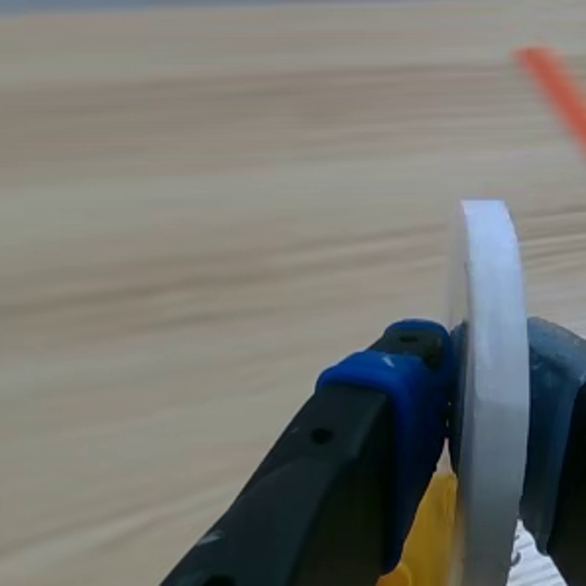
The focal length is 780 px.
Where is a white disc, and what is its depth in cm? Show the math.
Pixel: (486, 288)
Endpoints: (459, 459), (523, 462)
Span in the image = √((523 - 459)² + (462 - 459)²) = 64 px
Actual span ≈ 1.0 cm
Depth = focal length · actual span / span in the image = 780 · 1.0 / 64 = 12.2 cm
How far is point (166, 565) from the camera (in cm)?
22.0
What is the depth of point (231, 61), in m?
0.389
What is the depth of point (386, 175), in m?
0.346
